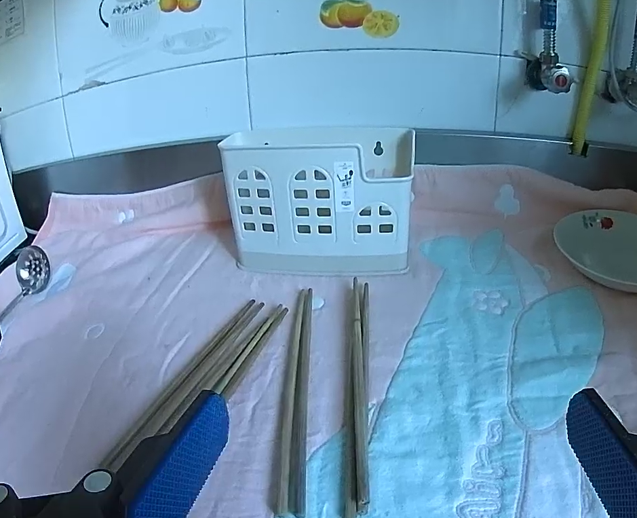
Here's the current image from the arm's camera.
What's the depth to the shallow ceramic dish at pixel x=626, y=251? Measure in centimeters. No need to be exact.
Roughly 41cm.
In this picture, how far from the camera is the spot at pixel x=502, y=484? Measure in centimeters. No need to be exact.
Close to 22cm.
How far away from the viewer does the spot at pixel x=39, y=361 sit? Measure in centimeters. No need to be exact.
The depth is 35cm.
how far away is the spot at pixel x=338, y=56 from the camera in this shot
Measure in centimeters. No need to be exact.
I'd estimate 49cm.
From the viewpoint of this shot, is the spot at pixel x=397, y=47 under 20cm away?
No.
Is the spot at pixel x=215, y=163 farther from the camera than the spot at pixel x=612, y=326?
Yes.
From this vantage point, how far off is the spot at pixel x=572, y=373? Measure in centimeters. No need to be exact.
Close to 28cm.
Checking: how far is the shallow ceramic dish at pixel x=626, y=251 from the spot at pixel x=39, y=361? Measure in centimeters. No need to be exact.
My estimate is 68cm.
